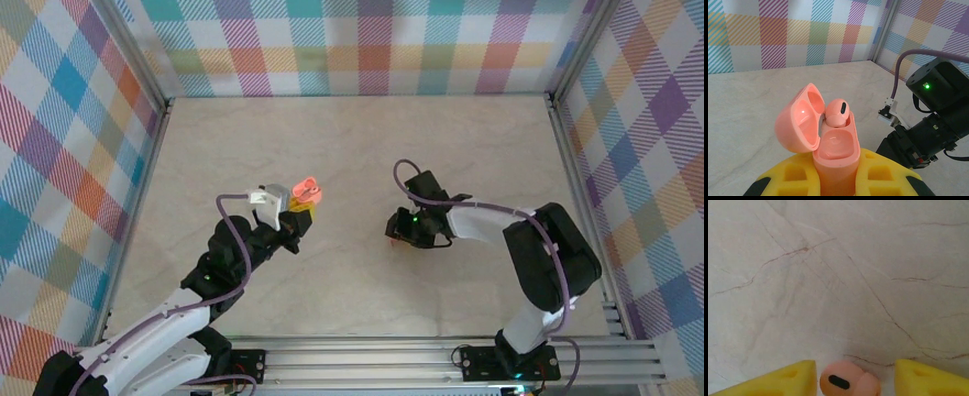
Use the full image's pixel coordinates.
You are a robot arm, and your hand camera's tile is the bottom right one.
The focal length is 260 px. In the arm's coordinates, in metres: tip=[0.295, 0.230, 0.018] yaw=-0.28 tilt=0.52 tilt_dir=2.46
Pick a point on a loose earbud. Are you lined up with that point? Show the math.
Loose earbud: pixel (849, 385)
Where the gripper would land: (856, 371)
Error right in the image ≈ -0.002 m
Error up in the image ≈ -0.005 m
Image right, in the arm's axes = (cos(yaw), sin(yaw)) = (cos(-0.28), sin(-0.28)) = (0.961, -0.276)
Image up, in the arm's axes = (-sin(yaw), cos(yaw)) = (0.276, 0.961)
Move = error right × image right + error up × image up = -0.002 × (0.961, -0.276) + (-0.005) × (0.276, 0.961) = (-0.003, -0.004) m
Goal = tip + move = (0.295, 0.230) + (-0.003, -0.004) = (0.292, 0.226) m
Distance to move = √((-0.003)² + (-0.004)²) = 0.005 m
Lined up (within 0.02 m)? 0.005 < 0.02, so yes
